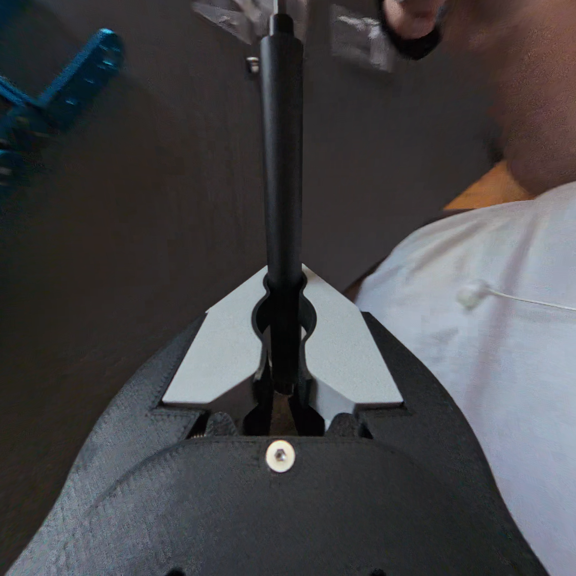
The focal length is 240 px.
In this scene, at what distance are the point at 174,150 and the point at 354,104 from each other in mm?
159

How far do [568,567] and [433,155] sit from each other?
0.293m

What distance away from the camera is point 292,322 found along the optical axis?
117 millimetres

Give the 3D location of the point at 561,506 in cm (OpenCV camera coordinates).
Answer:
(12.5, 10.0, 11.0)

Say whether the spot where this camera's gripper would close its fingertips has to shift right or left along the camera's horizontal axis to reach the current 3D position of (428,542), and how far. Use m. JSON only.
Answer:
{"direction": "right", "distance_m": 0.024}

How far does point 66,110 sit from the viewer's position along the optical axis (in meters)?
0.140

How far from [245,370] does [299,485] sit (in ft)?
0.109

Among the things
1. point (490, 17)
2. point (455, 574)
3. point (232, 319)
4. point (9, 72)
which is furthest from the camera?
point (490, 17)

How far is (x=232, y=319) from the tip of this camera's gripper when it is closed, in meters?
0.069

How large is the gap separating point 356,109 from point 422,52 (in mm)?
55

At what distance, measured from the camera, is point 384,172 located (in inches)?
9.00

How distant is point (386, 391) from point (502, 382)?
12.8cm

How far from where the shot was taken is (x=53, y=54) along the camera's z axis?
0.478 feet

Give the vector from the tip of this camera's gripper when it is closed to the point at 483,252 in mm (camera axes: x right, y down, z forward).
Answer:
(160, -15, 44)

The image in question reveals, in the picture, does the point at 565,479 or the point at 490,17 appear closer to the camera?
the point at 565,479

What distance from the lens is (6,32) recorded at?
0.138 meters

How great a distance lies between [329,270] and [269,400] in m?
0.118

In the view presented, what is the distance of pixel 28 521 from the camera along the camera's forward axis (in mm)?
151

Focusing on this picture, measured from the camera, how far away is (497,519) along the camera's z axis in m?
0.045

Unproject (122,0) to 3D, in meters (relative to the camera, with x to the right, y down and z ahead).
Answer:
(-0.106, -0.185, 0.155)

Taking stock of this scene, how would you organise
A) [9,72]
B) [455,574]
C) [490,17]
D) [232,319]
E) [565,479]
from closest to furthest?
[455,574] → [232,319] → [565,479] → [9,72] → [490,17]

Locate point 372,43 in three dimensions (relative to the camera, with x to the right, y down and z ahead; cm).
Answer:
(7.5, -21.7, 21.4)

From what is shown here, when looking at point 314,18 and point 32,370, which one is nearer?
point 32,370

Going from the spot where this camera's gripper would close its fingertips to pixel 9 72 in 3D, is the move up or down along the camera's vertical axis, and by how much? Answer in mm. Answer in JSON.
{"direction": "up", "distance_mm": 110}

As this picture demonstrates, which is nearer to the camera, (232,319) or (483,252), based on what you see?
(232,319)

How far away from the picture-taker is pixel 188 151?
0.173m

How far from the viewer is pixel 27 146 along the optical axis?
0.140m
